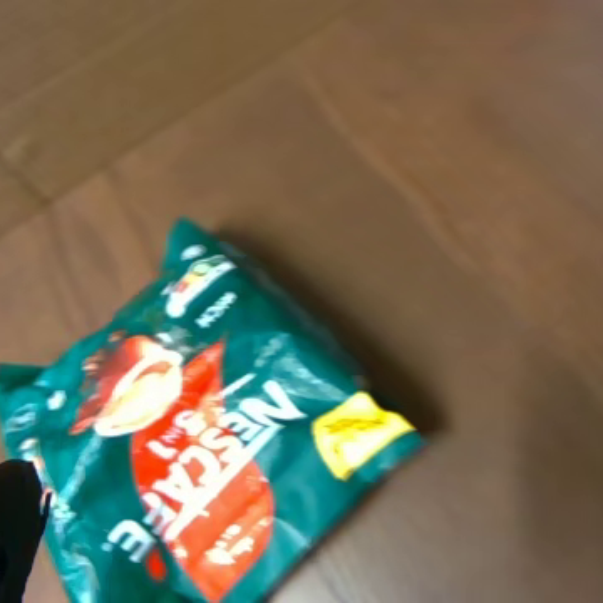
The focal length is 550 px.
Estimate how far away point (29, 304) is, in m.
0.456
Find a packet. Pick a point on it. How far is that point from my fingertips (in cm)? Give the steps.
Where the fingertips would meet: at (299, 495), depth ≈ 9.5 cm
Packet: at (205, 432), depth ≈ 29.8 cm
Ahead = object depth − fingertip depth = 29.8 − 9.5 = 20.3 cm
Right of the fingertips ≈ -5.4 cm
Down from the fingertips ≈ 3.8 cm
Distance = √(ahead² + right² + down²) = √(20.3² + (-5.4)² + 3.8²) = 21.3 cm
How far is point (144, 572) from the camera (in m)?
0.284
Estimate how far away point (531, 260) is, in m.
0.359
